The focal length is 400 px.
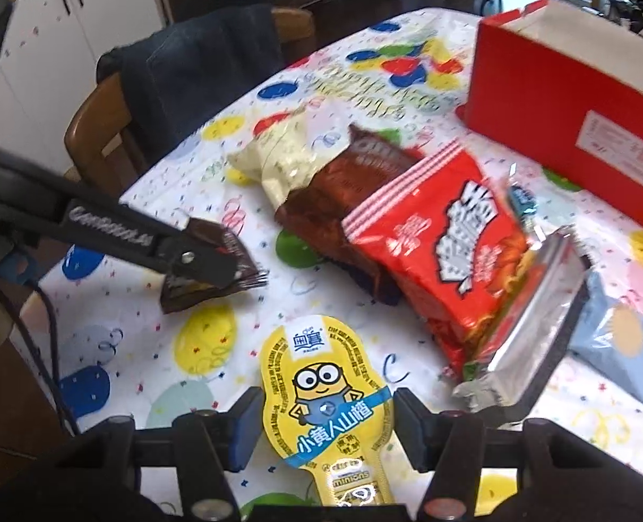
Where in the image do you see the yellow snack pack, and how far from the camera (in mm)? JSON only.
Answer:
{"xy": [323, 394], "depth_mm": 143}

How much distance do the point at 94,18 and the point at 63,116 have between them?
1.572ft

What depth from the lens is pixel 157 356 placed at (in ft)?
0.72

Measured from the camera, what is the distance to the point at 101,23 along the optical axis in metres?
1.36

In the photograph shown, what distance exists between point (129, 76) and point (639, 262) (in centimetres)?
60.4

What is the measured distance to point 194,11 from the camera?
6.224 feet

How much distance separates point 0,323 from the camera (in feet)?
0.43

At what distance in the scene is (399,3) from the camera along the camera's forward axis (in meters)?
2.74

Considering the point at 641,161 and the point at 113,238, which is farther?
the point at 641,161

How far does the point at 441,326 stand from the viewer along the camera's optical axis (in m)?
0.19

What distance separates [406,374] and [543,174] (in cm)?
21.4

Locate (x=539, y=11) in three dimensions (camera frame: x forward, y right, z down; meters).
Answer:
(0.327, 0.236, -0.288)

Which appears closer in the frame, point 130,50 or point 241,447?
point 241,447

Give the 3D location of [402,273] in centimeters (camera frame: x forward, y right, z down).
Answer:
(17.8, 3.7, 0.5)

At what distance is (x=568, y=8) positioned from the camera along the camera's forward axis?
0.32m

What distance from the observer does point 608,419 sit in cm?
16.6

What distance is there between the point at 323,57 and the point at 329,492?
469 millimetres

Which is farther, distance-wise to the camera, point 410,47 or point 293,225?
point 410,47
